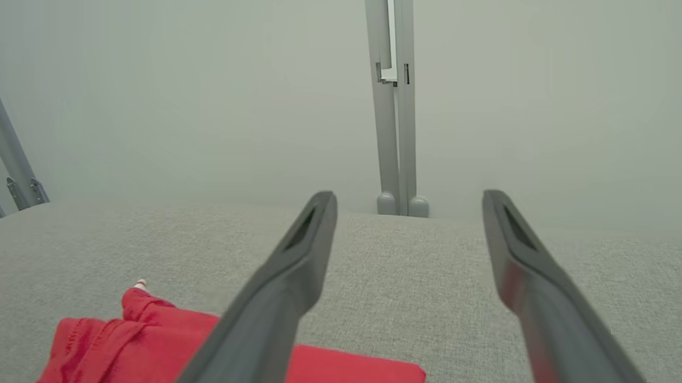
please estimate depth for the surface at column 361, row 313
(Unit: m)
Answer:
0.299 m
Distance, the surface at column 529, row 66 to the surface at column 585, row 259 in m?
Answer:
0.361 m
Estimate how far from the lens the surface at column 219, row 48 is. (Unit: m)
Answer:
0.747 m
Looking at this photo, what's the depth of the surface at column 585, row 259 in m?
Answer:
0.328 m
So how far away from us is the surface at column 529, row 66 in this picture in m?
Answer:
0.555 m
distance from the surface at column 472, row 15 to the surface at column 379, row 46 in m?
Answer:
0.167 m
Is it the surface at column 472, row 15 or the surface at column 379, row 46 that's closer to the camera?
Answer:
the surface at column 472, row 15
